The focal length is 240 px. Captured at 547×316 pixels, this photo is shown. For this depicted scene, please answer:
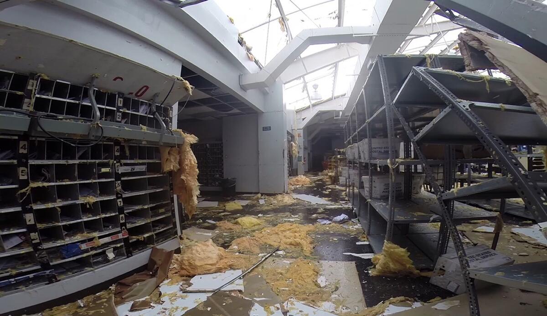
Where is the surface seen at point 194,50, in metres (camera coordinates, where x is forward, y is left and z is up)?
(3.48, 1.16, 1.57)

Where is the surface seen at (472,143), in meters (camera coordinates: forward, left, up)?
(2.01, -1.68, 0.13)

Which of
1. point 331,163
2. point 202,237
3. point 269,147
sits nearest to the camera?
point 202,237

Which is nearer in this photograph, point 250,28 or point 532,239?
point 532,239

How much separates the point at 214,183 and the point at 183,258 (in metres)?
5.46

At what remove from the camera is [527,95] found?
1.06 meters

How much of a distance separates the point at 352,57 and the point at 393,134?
19.0 feet

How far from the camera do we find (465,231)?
3.55 m

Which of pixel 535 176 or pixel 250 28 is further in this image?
pixel 250 28

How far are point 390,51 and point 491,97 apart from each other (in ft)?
9.93

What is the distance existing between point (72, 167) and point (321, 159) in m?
21.2

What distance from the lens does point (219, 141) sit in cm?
794

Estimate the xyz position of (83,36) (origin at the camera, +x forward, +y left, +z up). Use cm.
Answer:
(213, 171, 109)

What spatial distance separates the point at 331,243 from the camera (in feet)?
10.7

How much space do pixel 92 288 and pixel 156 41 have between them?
259cm

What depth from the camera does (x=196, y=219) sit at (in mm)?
4637

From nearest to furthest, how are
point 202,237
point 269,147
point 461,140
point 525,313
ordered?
point 525,313
point 461,140
point 202,237
point 269,147

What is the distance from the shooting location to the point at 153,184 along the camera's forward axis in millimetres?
2869

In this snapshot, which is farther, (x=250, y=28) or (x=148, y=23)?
(x=250, y=28)

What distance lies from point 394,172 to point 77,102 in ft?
9.98

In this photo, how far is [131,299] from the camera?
1.98 metres

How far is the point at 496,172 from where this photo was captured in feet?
23.1

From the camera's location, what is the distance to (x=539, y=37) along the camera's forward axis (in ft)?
3.53
